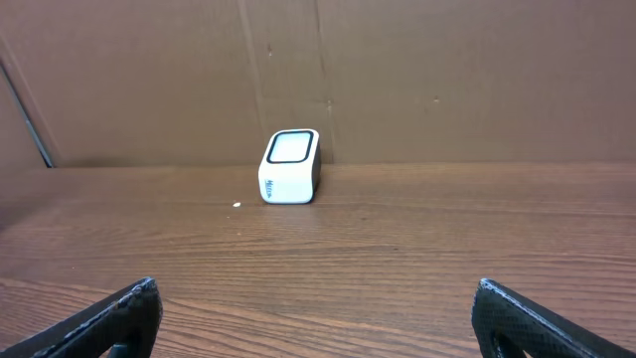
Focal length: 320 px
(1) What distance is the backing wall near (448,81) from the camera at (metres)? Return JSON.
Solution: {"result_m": 0.540}
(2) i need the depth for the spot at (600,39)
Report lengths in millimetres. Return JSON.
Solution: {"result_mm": 460}
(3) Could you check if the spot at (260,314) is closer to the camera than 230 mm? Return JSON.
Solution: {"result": false}
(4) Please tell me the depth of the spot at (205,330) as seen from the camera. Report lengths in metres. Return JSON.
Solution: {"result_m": 0.320}
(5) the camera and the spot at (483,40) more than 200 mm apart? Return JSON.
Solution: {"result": true}
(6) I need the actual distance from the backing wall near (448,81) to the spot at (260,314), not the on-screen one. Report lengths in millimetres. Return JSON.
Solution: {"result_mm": 463}
